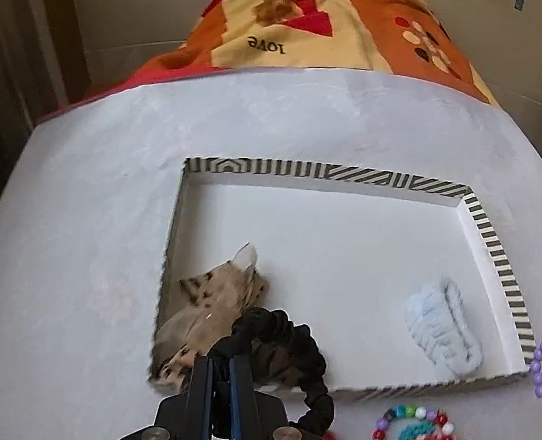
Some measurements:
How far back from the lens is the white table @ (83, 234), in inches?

12.3 in

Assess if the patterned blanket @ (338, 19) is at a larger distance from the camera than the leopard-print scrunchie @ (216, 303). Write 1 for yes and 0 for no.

1

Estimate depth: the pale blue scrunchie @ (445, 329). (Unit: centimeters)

24.2 cm

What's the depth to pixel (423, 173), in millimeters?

428 mm

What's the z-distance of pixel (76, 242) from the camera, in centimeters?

30.3 cm

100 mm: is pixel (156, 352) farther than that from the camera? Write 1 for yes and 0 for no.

1

